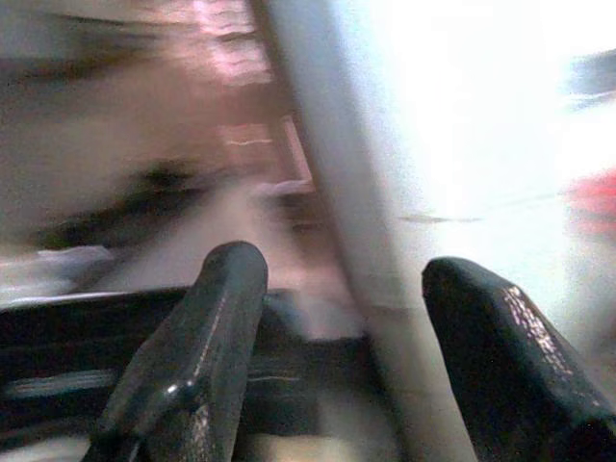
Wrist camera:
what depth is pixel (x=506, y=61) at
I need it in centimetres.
28.3
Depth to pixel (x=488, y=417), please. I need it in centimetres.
6.9
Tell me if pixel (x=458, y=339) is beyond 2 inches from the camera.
Yes
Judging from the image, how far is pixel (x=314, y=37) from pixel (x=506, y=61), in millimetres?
143
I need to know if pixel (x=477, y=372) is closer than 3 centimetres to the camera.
No
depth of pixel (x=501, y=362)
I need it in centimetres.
6.6
